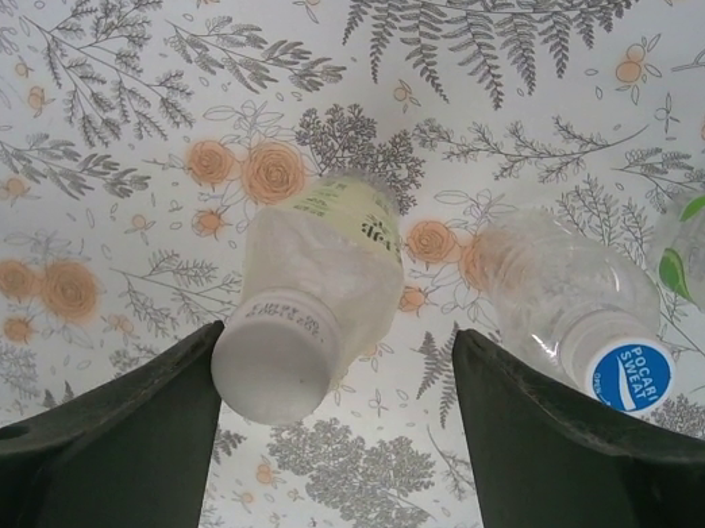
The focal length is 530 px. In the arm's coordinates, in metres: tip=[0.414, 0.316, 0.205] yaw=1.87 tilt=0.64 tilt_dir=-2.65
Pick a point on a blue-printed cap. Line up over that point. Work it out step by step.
Blue-printed cap: at (627, 376)
Spot straight below the gripper: (339, 336)
Error right in the picture ≈ 0.090 m
Error up in the picture ≈ -0.020 m
Picture right, in the arm's axes = (cos(yaw), sin(yaw)) = (cos(1.87), sin(1.87)) = (-0.295, 0.956)
Picture up, in the arm's axes = (-sin(yaw), cos(yaw)) = (-0.956, -0.295)
Move = error right × picture right + error up × picture up = 0.090 × (-0.295, 0.956) + (-0.020) × (-0.956, -0.295) = (-0.007, 0.092) m
Goal = tip + move = (0.414, 0.316) + (-0.007, 0.092) = (0.407, 0.408) m
Length of the move = √((-0.007)² + 0.092²) = 0.092 m
Lined up already (within 0.02 m)? 0.092 ≥ 0.02, so no
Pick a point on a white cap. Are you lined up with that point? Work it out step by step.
White cap: at (273, 367)
Spot straight below the gripper: (339, 336)
Error right in the picture ≈ -0.013 m
Error up in the picture ≈ 0.000 m
Picture right, in the arm's axes = (cos(yaw), sin(yaw)) = (cos(1.87), sin(1.87)) = (-0.295, 0.956)
Picture up, in the arm's axes = (-sin(yaw), cos(yaw)) = (-0.956, -0.295)
Move = error right × picture right + error up × picture up = -0.013 × (-0.295, 0.956) + 0.000 × (-0.956, -0.295) = (0.004, -0.012) m
Goal = tip + move = (0.414, 0.316) + (0.004, -0.012) = (0.418, 0.304) m
Length of the move = √(0.004² + (-0.012)²) = 0.013 m
Lined up (within 0.02 m)? 0.013 < 0.02, so yes
